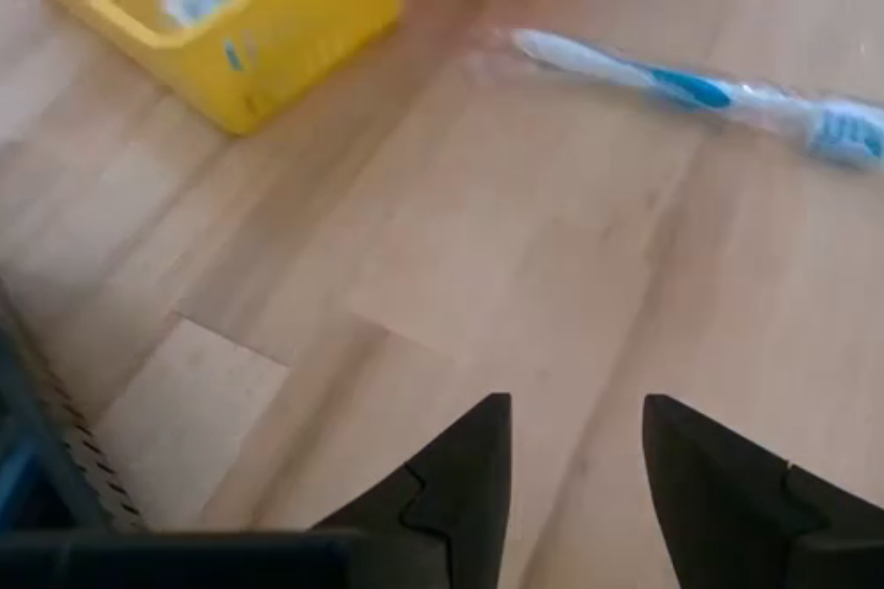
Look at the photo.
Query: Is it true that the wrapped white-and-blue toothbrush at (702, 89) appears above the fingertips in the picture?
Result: yes
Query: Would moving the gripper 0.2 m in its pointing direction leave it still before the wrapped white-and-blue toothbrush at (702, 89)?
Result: no
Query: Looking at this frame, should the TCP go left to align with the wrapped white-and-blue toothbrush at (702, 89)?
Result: no
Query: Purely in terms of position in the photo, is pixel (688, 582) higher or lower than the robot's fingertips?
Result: lower
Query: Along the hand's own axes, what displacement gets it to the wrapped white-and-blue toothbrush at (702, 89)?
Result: 0.059 m to the right, 0.066 m up and 0.152 m forward
